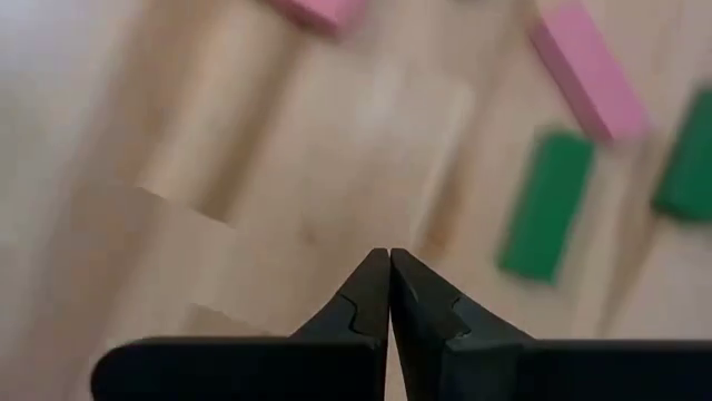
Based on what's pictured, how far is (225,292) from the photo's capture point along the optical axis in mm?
175

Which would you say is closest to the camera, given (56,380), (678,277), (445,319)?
(445,319)

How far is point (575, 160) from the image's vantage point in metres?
0.182

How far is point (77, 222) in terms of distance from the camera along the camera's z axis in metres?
0.171

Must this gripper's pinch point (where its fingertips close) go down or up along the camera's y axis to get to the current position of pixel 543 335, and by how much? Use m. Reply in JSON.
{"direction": "down", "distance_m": 0.049}

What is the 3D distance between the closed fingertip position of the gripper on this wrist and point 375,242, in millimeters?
72

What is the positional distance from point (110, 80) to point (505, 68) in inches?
7.87

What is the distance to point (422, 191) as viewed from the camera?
184 mm

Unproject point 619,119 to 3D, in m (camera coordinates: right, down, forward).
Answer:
(0.130, -0.042, 0.178)

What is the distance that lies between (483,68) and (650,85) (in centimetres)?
9.4

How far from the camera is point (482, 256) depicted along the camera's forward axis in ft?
0.606

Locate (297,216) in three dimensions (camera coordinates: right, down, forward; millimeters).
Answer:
(-30, 6, 179)

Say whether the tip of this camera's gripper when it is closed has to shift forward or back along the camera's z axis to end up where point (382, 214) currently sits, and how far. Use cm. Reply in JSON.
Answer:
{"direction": "forward", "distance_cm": 7.2}

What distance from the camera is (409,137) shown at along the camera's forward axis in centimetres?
18.4

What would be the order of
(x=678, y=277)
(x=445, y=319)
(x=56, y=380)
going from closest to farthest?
(x=445, y=319)
(x=56, y=380)
(x=678, y=277)

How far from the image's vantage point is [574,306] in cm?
18.7

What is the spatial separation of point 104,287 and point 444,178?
0.175 m

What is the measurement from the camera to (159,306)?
17.2cm

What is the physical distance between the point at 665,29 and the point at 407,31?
143 mm

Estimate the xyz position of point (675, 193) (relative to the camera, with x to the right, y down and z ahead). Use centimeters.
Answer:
(15.8, -0.5, 17.8)

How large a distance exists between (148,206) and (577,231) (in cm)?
21.8

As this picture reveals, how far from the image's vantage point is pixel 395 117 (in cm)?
18.4

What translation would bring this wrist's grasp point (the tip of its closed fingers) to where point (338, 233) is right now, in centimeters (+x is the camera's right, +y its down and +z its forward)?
(-2.0, -0.4, 7.0)

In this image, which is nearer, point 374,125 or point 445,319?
point 445,319

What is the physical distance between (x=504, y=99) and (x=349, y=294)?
0.156 meters

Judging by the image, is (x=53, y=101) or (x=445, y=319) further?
(x=53, y=101)
